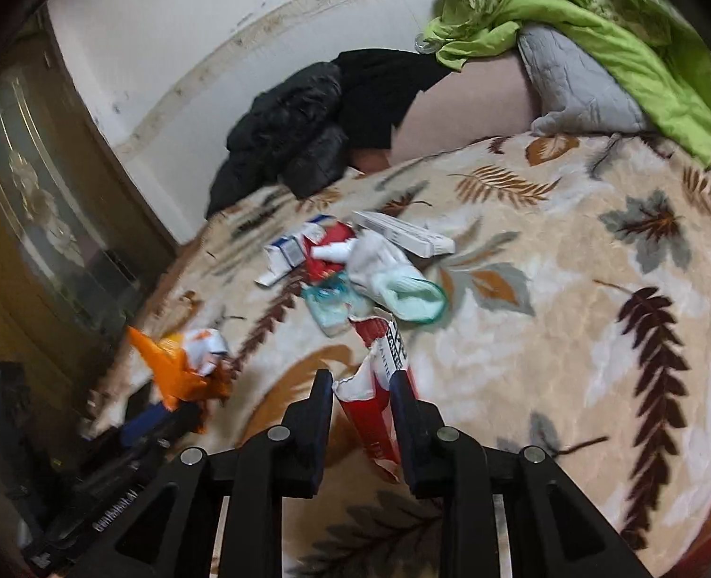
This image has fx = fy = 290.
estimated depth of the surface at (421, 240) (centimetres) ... 26.6
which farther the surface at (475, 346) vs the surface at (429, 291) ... surface at (429, 291)
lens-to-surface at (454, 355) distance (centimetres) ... 19.5
